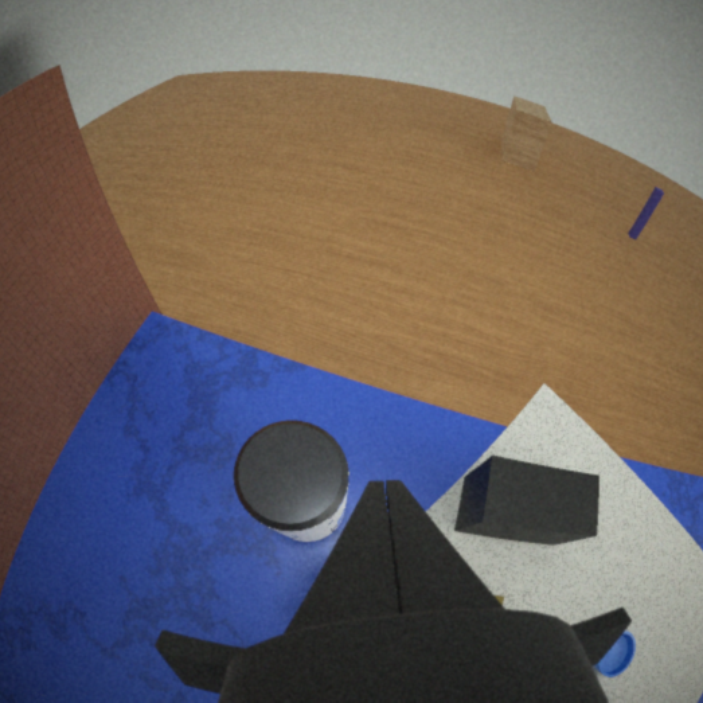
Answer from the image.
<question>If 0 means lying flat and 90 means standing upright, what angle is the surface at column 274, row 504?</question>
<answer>0°</answer>
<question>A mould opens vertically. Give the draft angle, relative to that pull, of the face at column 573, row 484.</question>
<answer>90°</answer>
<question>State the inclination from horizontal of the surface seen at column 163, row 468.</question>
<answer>0°</answer>
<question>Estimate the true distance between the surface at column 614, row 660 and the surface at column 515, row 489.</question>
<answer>9.6 inches</answer>
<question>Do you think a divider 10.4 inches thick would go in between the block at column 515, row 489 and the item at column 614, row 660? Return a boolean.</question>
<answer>false</answer>
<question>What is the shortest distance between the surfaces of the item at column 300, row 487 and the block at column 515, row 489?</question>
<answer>3.8 inches</answer>
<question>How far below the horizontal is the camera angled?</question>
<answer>57°</answer>
